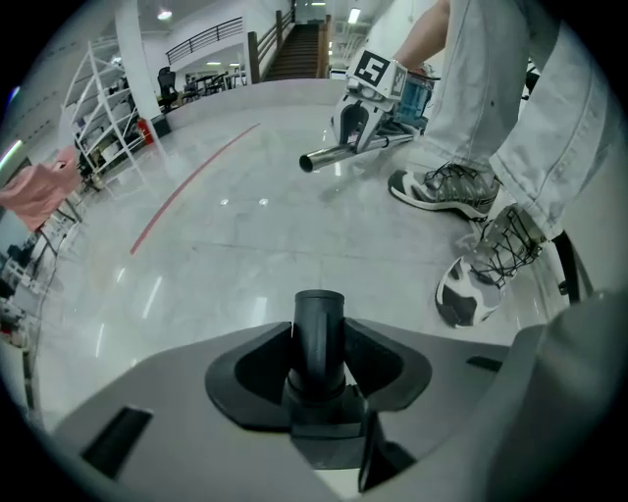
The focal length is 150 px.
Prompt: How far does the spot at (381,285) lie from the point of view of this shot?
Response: 19.6 cm.

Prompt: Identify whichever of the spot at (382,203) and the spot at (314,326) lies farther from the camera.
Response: The spot at (382,203).

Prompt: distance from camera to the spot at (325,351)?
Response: 8.5 cm.

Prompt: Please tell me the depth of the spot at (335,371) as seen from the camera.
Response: 8.1 cm.

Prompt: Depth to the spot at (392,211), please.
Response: 28.0 cm.

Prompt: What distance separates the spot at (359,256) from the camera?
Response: 22.1 cm.

